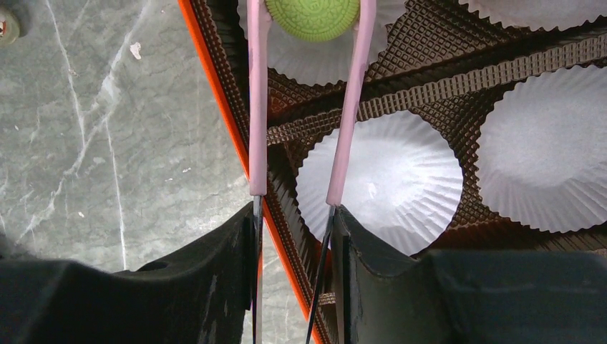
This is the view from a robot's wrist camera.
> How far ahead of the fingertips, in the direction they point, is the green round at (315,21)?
Around 4.7 centimetres
